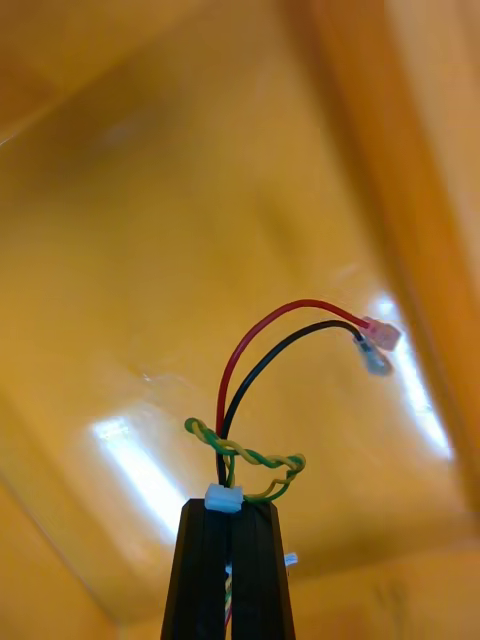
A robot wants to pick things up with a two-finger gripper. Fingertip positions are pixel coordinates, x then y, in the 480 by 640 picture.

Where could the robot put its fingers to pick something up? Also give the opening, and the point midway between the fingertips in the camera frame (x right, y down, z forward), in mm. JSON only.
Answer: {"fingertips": [[213, 346], [261, 383]], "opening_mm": 31, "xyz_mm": [3, 23, 197]}

